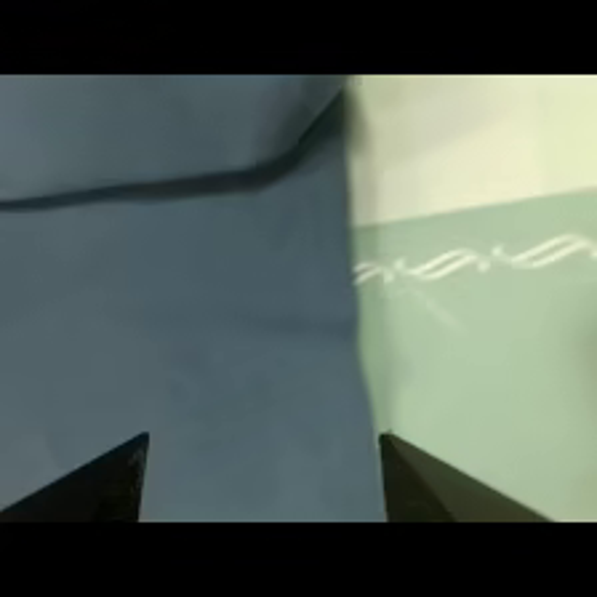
**Question:** Measure the surface at (x=297, y=499) to the surface at (x=566, y=358), straight line. Use centimetres. A rough figure will do.
**Answer:** About 14 centimetres.

**Question:** Give me the direct distance from the surface at (x=579, y=473) to the surface at (x=59, y=449). Use centimetres. A rough figure will do.
**Answer:** I get 28 centimetres.

**Question:** i need the depth for the surface at (x=243, y=369)
Use centimetres. A rough figure will do.
**Answer:** The surface at (x=243, y=369) sits about 29 centimetres away.

**Question:** Nearer to camera: the surface at (x=59, y=449), or the surface at (x=166, y=318)?
**Answer:** Going with the surface at (x=166, y=318).

